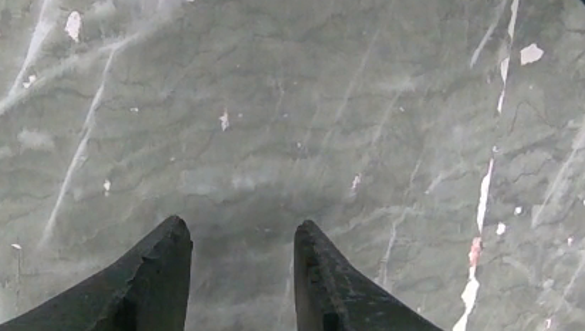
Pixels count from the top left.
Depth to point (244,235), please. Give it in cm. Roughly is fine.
19 cm
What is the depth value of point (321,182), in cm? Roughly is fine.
19 cm
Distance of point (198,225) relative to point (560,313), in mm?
142 mm
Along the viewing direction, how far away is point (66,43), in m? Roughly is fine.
0.16 m
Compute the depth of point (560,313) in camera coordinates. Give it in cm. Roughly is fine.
23 cm
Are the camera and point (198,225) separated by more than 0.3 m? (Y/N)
N
